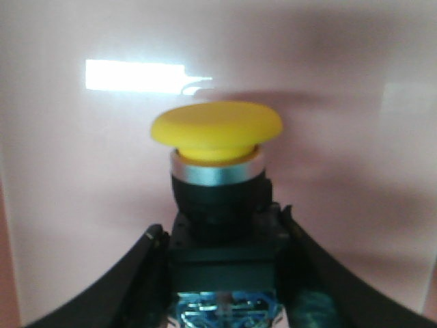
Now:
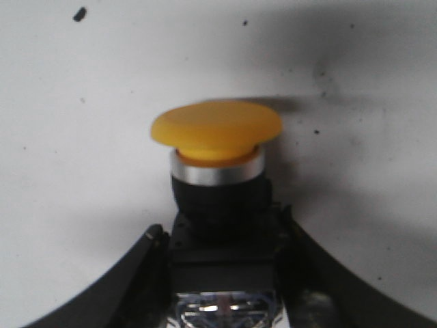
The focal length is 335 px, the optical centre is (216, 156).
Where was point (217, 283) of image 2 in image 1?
moved
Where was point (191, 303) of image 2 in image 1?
moved
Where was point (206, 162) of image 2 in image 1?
moved
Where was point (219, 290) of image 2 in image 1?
moved
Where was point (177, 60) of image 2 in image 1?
out of view
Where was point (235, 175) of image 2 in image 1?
moved
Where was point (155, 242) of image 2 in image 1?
on the gripper
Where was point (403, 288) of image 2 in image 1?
out of view
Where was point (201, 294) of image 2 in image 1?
moved
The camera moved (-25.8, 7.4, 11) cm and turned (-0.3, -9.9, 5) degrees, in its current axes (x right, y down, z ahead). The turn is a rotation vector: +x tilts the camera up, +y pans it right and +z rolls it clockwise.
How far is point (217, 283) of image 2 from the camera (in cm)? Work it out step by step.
Same point in image 1: it moved, so can't triangulate
Depth by eye ≈ 10.5 cm
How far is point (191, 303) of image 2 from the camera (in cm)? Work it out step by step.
Same point in image 1: it moved, so can't triangulate
Depth by eye ≈ 10.9 cm
